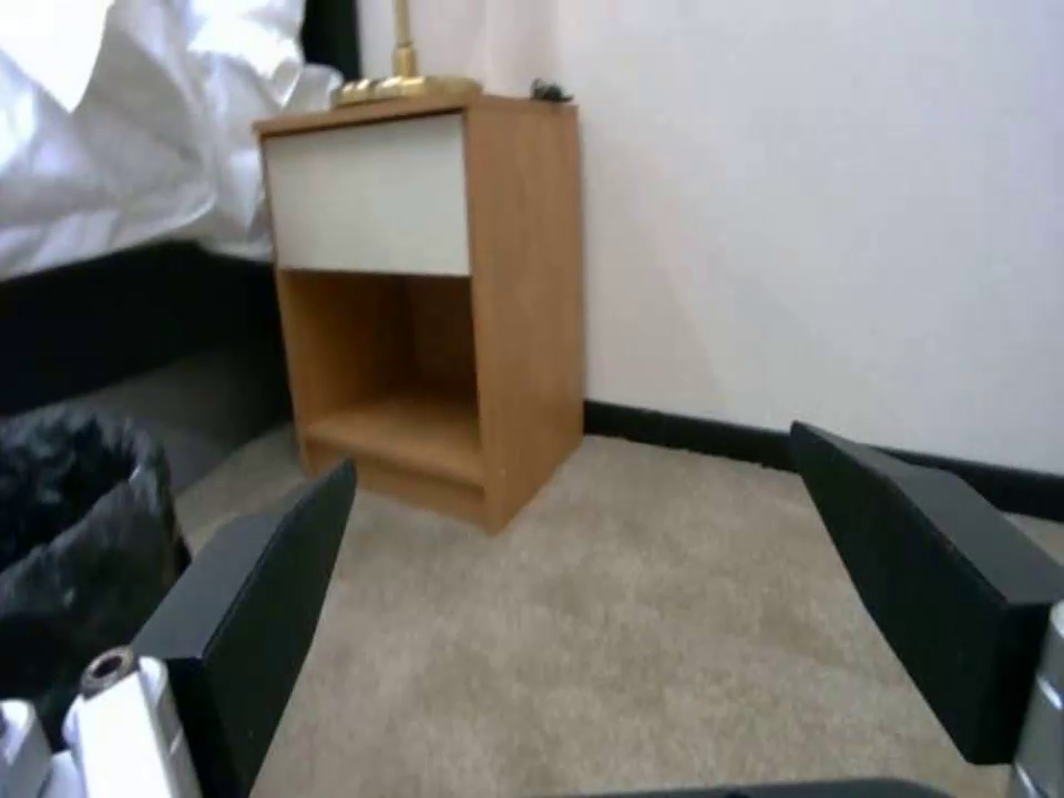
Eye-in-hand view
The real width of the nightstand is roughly 19.2 inches.
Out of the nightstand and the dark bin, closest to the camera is the dark bin.
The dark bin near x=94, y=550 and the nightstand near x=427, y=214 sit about 18.8 inches from each other.
